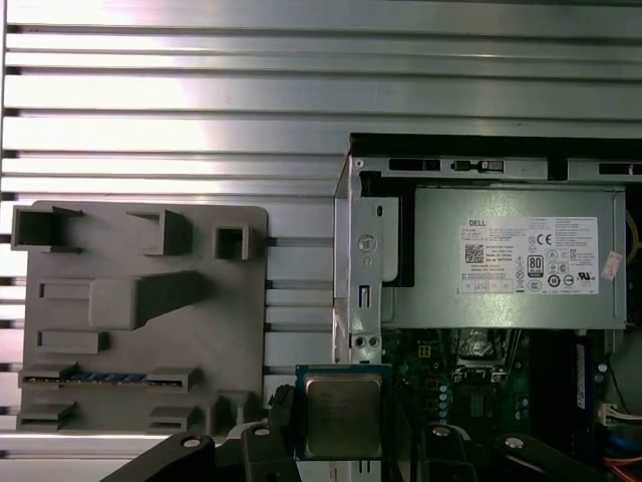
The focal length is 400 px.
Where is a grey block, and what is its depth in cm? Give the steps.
Position in the image: (197, 350)
Endpoints: (25, 316), (264, 322)
Size in pixels = sqrt((264 - 25)^2 + (322 - 316)^2) = 239 px
True size ≈ 22.1 cm
Depth = focal length * true size / size in pixels = 400 * 22.1 / 239 = 37.0 cm
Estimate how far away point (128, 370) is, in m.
0.362
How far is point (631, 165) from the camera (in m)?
0.209
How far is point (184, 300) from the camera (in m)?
0.334
